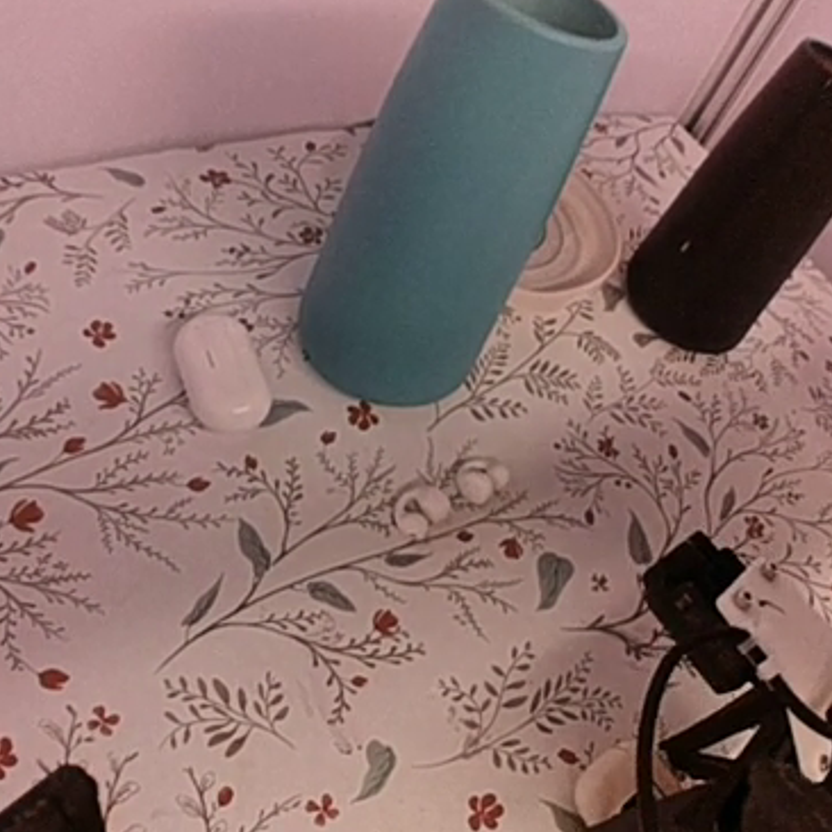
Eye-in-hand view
Of the two objects the white charging case @ column 226, row 380 and the black cylinder, which is shorter lengthwise in real life?
The white charging case
left or right: which way does the teal cup go to reach the black cylinder?
Right
Taking the teal cup as the fixed target, in which direction, right or left, must the white charging case @ column 226, row 380 travel within the frame?
Right
